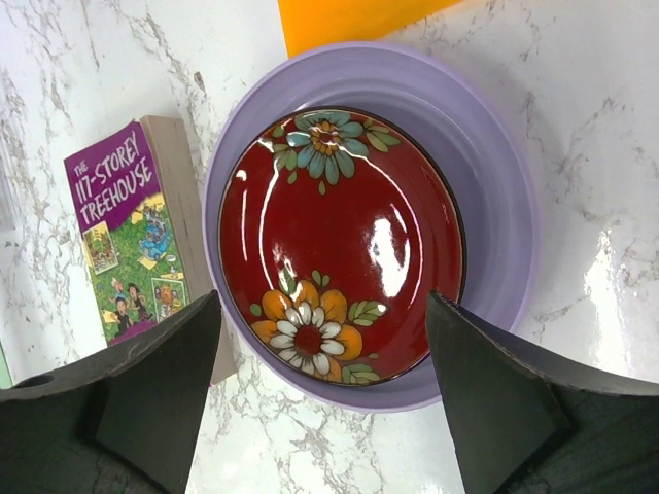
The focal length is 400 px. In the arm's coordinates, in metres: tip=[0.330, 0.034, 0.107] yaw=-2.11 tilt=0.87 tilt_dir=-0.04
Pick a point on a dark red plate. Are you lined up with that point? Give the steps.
Dark red plate: at (342, 228)
Where the gripper would land, going straight down: (393, 271)
Gap right in the image ≈ -0.030 m
Gap up in the image ≈ 0.021 m
Image right, in the arm's axes = (cos(yaw), sin(yaw)) = (cos(-2.11), sin(-2.11)) = (-0.513, -0.858)
Image up, in the arm's axes = (-sin(yaw), cos(yaw)) = (0.858, -0.513)
Move = gap right × image right + gap up × image up = -0.030 × (-0.513, -0.858) + 0.021 × (0.858, -0.513) = (0.033, 0.015) m
New position = tip + move = (0.330, 0.034) + (0.033, 0.015) = (0.363, 0.049) m
Length of the move = √(0.033² + 0.015²) = 0.036 m
Lined up (within 0.02 m)? 0.036 ≥ 0.02, so no
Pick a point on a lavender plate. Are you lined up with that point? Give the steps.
Lavender plate: at (394, 82)
Where the gripper would land, going straight down: (393, 271)
Gap right in the image ≈ -0.003 m
Gap up in the image ≈ 0.096 m
Image right, in the arm's axes = (cos(yaw), sin(yaw)) = (cos(-2.11), sin(-2.11)) = (-0.513, -0.858)
Image up, in the arm's axes = (-sin(yaw), cos(yaw)) = (0.858, -0.513)
Move = gap right × image right + gap up × image up = -0.003 × (-0.513, -0.858) + 0.096 × (0.858, -0.513) = (0.084, -0.047) m
New position = tip + move = (0.330, 0.034) + (0.084, -0.047) = (0.414, -0.013) m
Length of the move = √(0.084² + (-0.047)²) = 0.096 m
Lined up (within 0.02 m)? 0.096 ≥ 0.02, so no
